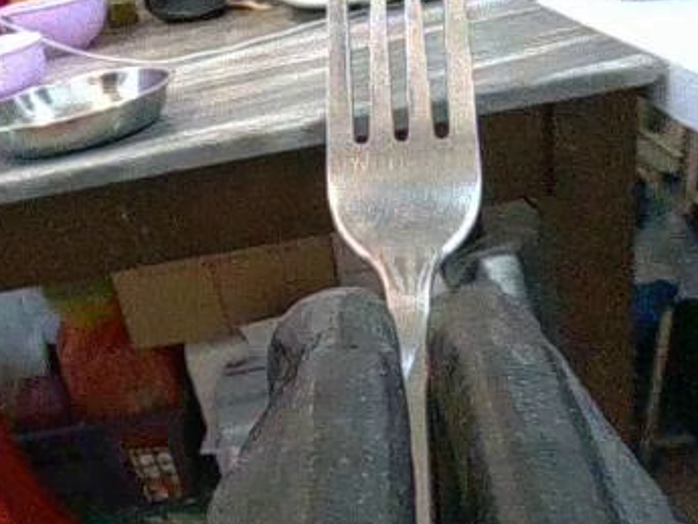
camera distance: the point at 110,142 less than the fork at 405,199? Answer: nope
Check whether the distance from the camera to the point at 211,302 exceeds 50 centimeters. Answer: yep
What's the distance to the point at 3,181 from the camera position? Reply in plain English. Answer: Depth: 54.1 centimeters.
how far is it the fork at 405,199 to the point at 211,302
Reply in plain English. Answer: That's roughly 100.5 centimeters.
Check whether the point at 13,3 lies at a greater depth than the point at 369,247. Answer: yep
